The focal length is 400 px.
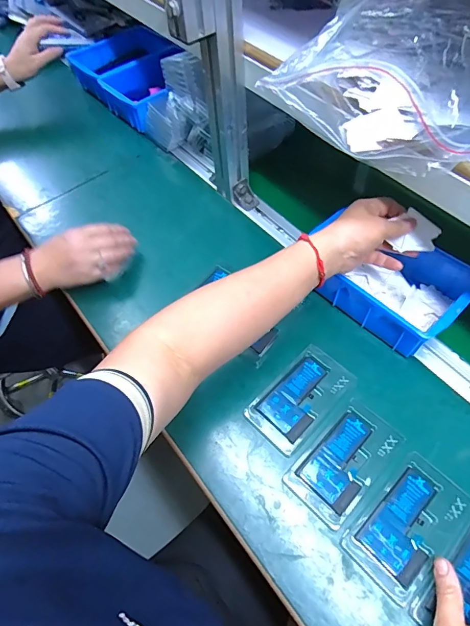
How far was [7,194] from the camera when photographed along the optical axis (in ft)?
2.28

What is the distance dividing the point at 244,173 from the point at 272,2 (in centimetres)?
21.9

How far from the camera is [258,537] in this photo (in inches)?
16.06

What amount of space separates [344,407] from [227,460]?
0.487 ft

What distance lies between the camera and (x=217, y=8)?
1.431ft

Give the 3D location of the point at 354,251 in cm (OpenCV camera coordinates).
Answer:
(13.2, -6.7, 44.1)

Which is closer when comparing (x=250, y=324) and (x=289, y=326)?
(x=250, y=324)

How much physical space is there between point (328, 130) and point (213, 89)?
8.79 inches

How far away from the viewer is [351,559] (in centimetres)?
39.3

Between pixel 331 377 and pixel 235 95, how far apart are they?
38.5 cm

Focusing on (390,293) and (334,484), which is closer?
(334,484)

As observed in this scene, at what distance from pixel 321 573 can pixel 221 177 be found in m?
0.53

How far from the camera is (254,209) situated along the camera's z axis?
0.65 m

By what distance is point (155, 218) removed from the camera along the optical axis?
0.67 m

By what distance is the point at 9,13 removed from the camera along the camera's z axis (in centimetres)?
94.2

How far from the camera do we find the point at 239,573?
56.2 centimetres

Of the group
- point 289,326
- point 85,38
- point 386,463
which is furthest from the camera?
point 85,38

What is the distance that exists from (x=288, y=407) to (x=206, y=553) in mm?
254

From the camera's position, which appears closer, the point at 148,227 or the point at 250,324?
the point at 250,324

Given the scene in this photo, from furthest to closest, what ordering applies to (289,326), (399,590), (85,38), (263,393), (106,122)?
(85,38)
(106,122)
(289,326)
(263,393)
(399,590)

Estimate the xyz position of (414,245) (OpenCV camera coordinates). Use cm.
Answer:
(21.2, -8.0, 47.4)

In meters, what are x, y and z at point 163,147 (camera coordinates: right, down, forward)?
(-0.132, -0.307, 0.743)

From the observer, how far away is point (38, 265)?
0.54m
